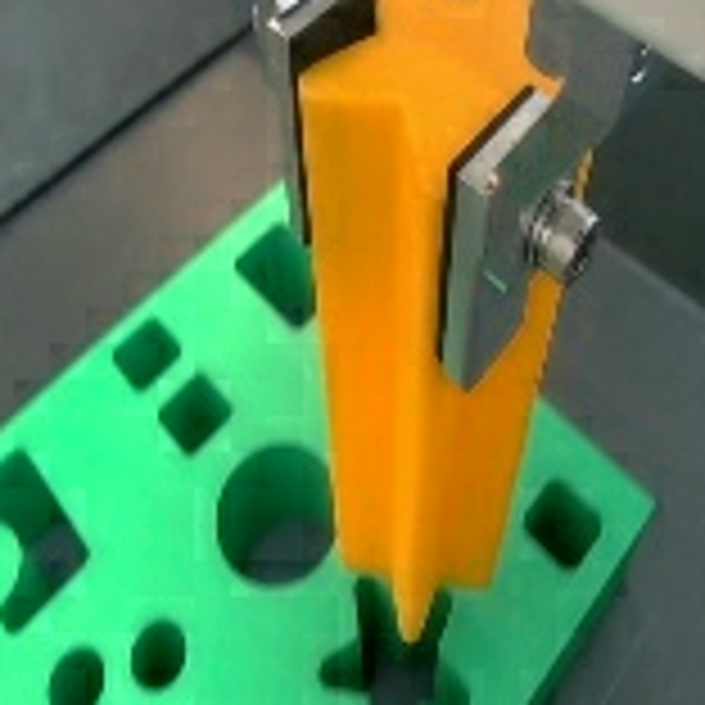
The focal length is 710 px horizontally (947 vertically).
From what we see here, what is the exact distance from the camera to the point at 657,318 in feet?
1.30

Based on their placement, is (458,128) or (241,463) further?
(241,463)

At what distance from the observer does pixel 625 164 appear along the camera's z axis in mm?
400

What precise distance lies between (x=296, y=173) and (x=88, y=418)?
0.22m

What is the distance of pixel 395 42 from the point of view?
13.1 centimetres

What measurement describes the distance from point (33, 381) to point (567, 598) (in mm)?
297

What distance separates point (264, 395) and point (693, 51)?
10.35 inches

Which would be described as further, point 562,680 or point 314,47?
point 562,680

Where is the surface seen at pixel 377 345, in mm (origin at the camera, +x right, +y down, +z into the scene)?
(6, -1, 158)

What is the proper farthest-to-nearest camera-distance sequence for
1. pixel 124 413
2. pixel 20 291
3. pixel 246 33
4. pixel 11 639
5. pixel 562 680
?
1. pixel 246 33
2. pixel 20 291
3. pixel 124 413
4. pixel 562 680
5. pixel 11 639

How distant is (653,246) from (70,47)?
0.39m

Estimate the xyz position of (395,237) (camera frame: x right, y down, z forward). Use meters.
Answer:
(0.008, -0.016, 0.137)

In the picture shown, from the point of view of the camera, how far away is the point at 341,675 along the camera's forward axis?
0.27 meters

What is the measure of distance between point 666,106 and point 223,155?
0.27 metres

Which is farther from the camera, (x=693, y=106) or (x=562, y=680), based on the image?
(x=693, y=106)

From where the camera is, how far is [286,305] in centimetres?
40.7

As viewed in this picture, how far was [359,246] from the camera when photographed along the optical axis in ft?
0.47

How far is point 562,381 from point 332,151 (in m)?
0.28

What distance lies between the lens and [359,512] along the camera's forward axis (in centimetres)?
19.9

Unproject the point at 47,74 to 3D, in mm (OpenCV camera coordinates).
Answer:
(-204, -139, 481)

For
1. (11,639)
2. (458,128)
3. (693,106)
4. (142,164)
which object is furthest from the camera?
(142,164)

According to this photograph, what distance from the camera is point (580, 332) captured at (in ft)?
1.29

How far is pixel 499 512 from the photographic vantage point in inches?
7.49
